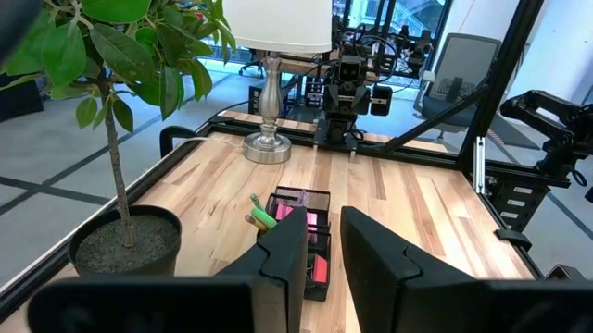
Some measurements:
Prompt: Estimate how far the spot at (456,40) lies from the spot at (41,132) in the physical scene. (in centimetres) Roughly is fine.
Response: approx. 377 centimetres

Prompt: What distance is the spot at (397,318) from the camera at (centimetres)? Roughly is fine.
Response: approx. 6 centimetres

Prompt: At what distance from the camera does the spot at (561,243) appear (centimetres)? Roughly is fine.
Response: approx. 208 centimetres

Prompt: hey which is further back, the spot at (183,265) or the spot at (41,132)
Response: the spot at (41,132)

Prompt: I want to know how far the spot at (199,223) is from the camera. (in centimetres) Roughly is fine.
Response: approx. 53 centimetres

Prompt: Please report the distance between the lens and the spot at (456,40). (in centimetres) Roughly is fine.
Response: approx. 272 centimetres

Prompt: Report the depth value at the spot at (430,195). (in centimetres) Roughly is fine.
Response: approx. 70 centimetres

